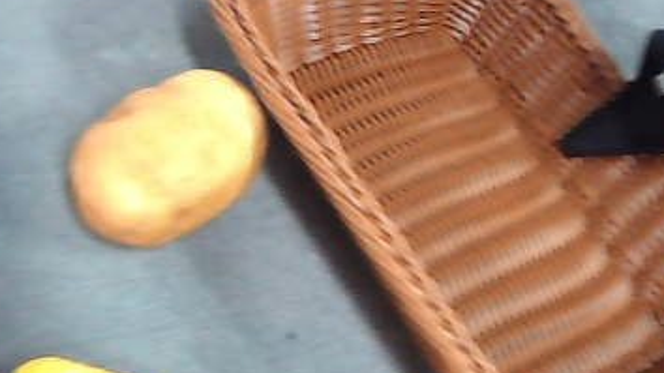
Which side of the potato @ (166, 154) would you tap to send it toward the middle of the picture, right or left?
1: right
2: left
Answer: 2
If you were moving the potato @ (166, 154) instead, would you move it right or left, as the camera sees it, to put it dead centre?
1: left
2: right
Answer: 2
